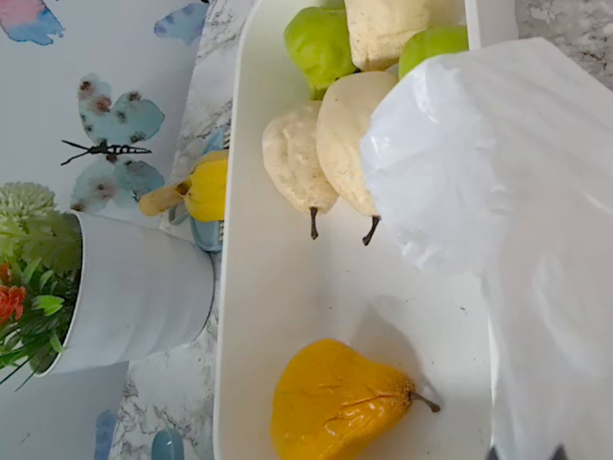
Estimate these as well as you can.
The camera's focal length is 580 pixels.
1. Is point (200,348) located more distant from the camera compared to point (64,441)?
no
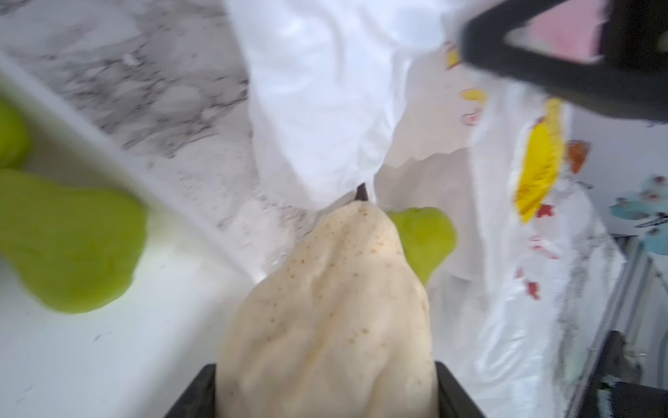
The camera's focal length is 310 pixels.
2. Is point (85,338) located more distant from the camera compared to point (153,74)?
no
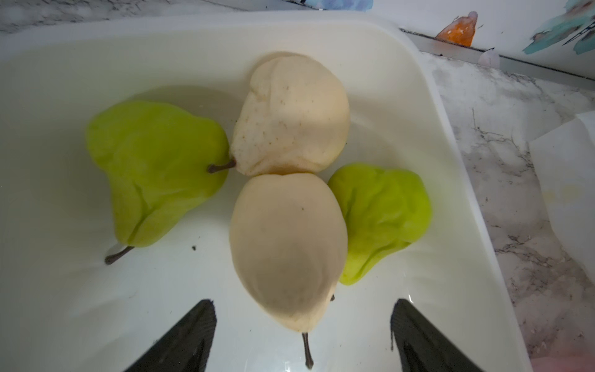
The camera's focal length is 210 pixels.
3. Is point (172,259) located more distant from the camera compared to point (233,155)?
yes
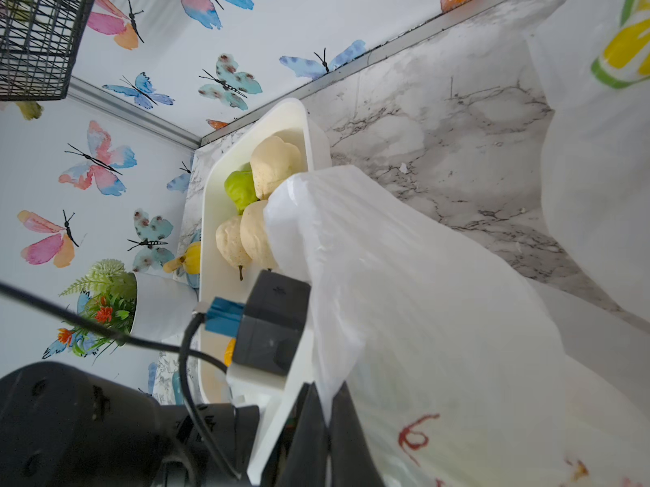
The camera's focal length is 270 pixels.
4. Is point (166,377) located more distant from the camera compared to point (511,201)?
yes
